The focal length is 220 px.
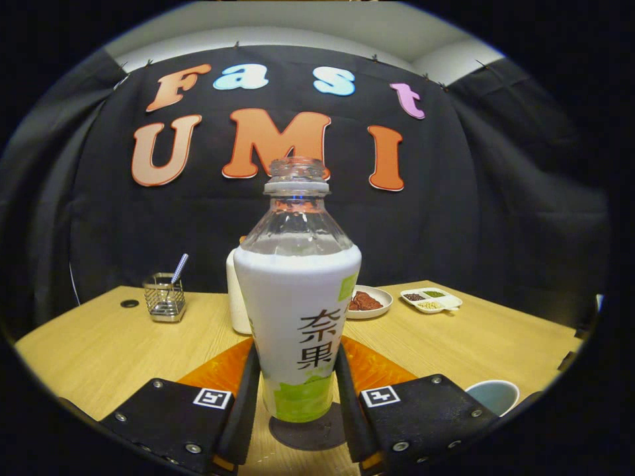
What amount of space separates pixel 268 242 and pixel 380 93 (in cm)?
104.6

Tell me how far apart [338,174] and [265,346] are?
0.65 m

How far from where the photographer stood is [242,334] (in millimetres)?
342

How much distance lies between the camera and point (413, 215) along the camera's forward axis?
0.78 metres

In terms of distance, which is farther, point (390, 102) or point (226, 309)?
point (390, 102)

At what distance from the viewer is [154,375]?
0.559 feet

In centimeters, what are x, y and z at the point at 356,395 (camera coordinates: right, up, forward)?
(2.1, -8.1, 7.2)

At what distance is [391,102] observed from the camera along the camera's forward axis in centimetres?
75.3

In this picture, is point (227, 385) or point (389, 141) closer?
point (227, 385)

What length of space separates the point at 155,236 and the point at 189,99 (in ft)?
1.95

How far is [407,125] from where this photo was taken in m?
0.78

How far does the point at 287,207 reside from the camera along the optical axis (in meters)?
0.09

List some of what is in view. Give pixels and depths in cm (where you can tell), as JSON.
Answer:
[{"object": "bottle", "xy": [297, 311], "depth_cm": 8.4}, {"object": "wooden table", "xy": [100, 344]}]

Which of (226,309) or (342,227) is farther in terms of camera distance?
(342,227)

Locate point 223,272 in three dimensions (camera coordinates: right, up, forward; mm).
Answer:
(-280, -119, 600)

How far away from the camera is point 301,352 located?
3.63 inches

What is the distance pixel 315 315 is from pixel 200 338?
33.5 centimetres

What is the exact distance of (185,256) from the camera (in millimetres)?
424
